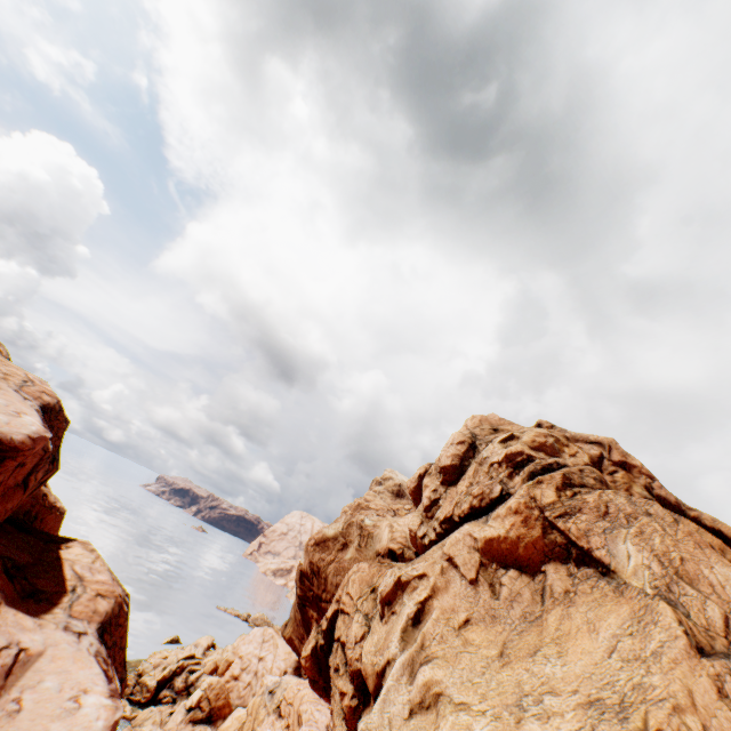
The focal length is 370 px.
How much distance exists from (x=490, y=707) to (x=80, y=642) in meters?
19.7

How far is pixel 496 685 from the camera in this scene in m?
14.4

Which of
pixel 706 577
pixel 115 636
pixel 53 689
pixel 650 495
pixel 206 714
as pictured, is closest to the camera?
pixel 53 689

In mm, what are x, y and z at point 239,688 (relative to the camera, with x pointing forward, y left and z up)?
(41344, 14277, -36499)

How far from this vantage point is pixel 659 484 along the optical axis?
2747 cm

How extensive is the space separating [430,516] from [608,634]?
11209mm

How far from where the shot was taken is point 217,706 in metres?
36.9

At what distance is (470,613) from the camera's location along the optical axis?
1753 centimetres

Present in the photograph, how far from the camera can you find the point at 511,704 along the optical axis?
1371cm

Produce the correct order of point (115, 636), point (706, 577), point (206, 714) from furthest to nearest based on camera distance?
point (206, 714) → point (115, 636) → point (706, 577)

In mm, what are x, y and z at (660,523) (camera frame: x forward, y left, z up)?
(20828, -16825, -9015)

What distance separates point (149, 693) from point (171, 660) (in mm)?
6736

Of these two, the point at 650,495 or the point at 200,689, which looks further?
the point at 200,689

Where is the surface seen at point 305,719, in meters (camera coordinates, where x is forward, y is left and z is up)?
(25.31, 4.15, -24.48)

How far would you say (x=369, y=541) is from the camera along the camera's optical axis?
1313 inches

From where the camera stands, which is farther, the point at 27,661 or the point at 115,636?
the point at 115,636

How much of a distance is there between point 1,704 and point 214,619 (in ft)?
238

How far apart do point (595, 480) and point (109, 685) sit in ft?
94.6

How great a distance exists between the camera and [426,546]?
79.8 ft

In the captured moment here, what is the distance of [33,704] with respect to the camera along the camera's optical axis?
49.3 ft

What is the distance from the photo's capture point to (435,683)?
14562mm

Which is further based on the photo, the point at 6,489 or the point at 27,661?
the point at 6,489

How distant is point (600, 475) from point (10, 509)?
37.9 m
